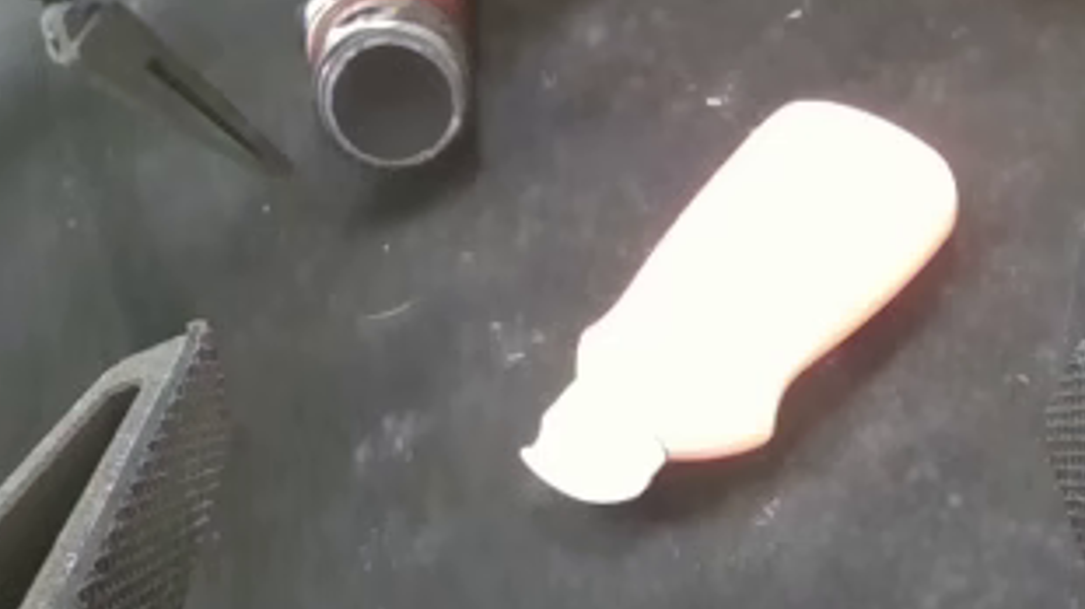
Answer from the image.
<question>Give the true size of the bottle at [820, 215] along its longest axis. Answer in a sentence.</question>
<answer>End to end, the bottle at [820, 215] spans about 11.8 cm.</answer>
<question>At what distance from the camera does the bottle at [820, 215] appear? Answer in a sentence.</question>
<answer>The z-distance from the camera to the bottle at [820, 215] is 27.0 cm.</answer>
